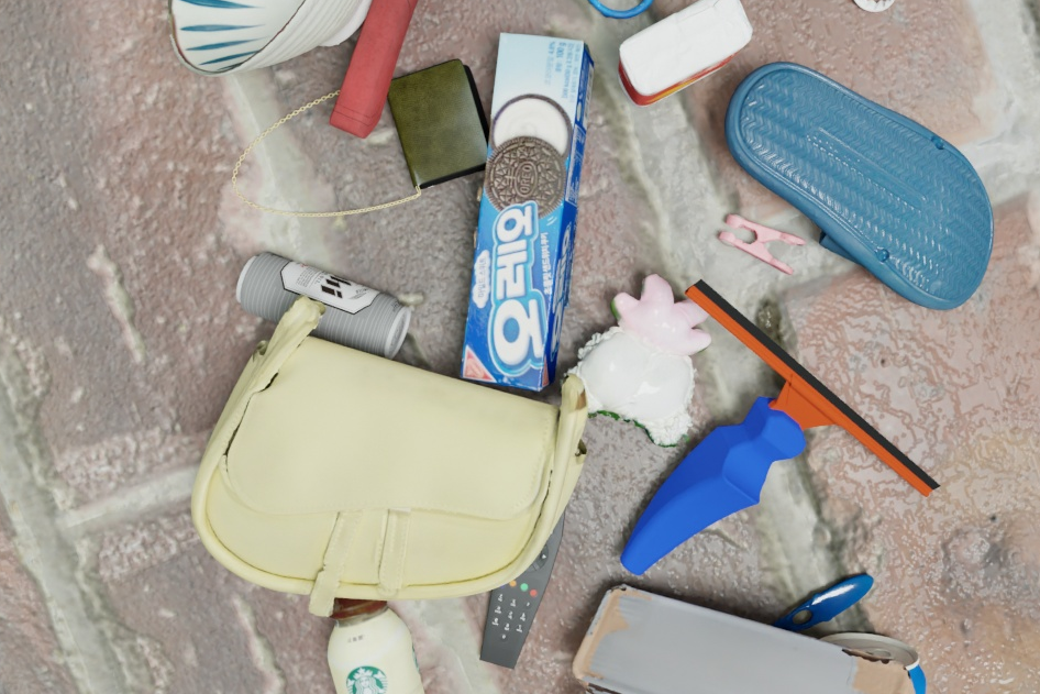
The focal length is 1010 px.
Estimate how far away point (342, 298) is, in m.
0.653
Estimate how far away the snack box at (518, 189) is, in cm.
66.4
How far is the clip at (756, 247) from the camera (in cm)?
68.5
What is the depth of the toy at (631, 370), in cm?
67.7
